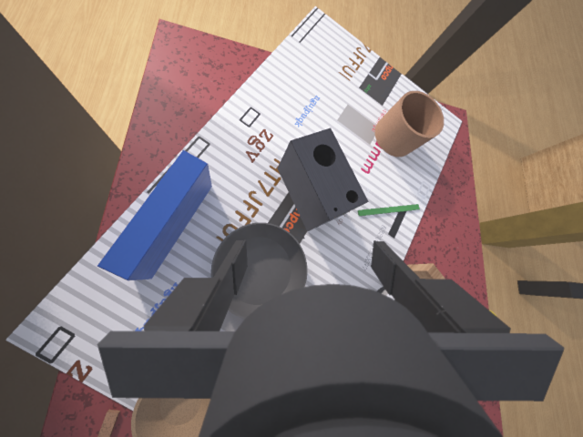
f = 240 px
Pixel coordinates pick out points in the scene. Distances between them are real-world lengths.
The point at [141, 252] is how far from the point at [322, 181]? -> 19.7 cm.
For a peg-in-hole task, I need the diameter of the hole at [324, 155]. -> 2.9 cm.
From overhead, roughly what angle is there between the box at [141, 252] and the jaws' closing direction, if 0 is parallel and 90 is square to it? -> 64°.
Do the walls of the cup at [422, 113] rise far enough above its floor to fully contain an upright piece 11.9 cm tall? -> Nope.
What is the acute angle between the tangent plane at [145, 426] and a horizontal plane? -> 51°.
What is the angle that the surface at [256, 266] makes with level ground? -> 0°.
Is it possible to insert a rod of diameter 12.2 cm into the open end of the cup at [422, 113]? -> Nope.
